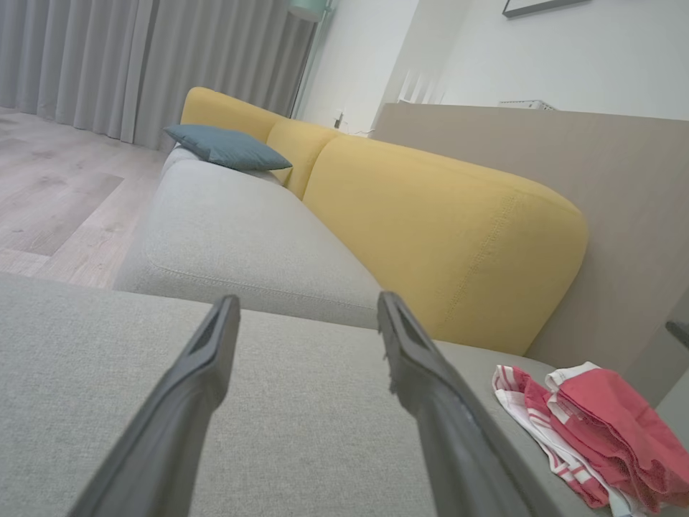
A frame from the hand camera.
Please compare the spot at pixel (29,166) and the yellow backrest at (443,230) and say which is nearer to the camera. the yellow backrest at (443,230)
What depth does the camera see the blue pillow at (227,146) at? 159.2 centimetres
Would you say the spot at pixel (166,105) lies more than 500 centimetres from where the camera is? no
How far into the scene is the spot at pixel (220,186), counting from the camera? 108.9 centimetres
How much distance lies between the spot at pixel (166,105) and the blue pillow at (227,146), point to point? 213.6 centimetres
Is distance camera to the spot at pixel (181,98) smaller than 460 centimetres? yes
